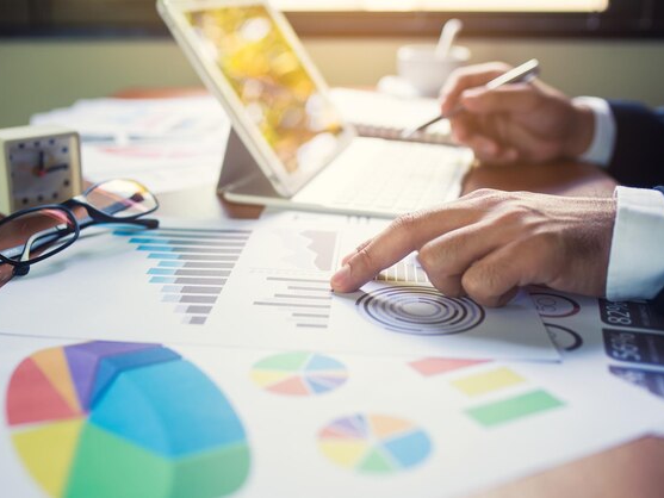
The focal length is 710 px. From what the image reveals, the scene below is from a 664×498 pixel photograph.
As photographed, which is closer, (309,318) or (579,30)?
(309,318)

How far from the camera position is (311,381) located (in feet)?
1.48

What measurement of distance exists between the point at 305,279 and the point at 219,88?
27cm

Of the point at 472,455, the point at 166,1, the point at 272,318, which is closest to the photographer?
the point at 472,455

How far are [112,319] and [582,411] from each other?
13.1 inches

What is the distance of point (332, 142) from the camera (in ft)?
3.36

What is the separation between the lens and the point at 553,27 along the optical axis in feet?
5.78

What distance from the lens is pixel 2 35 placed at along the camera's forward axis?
6.04ft

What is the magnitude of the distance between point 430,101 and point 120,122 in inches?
22.9

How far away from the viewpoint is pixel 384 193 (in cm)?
85

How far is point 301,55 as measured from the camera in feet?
3.47

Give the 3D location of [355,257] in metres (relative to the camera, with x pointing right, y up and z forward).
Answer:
(0.02, -0.01, 0.60)

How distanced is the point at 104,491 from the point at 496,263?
331 millimetres

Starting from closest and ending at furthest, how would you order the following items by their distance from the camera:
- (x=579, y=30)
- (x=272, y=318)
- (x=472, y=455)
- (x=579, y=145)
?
(x=472, y=455), (x=272, y=318), (x=579, y=145), (x=579, y=30)

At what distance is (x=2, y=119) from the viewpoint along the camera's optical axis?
1890 mm

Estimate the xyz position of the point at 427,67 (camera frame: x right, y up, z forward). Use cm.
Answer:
(19, 36, 143)

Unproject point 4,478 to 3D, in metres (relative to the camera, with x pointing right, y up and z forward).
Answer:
(-0.17, -0.12, 0.36)

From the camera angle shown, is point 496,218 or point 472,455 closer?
point 472,455

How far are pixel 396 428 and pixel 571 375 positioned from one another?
14 cm

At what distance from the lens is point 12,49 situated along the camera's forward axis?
1838 millimetres

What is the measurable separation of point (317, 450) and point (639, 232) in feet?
1.12

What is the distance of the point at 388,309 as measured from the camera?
1.84 feet
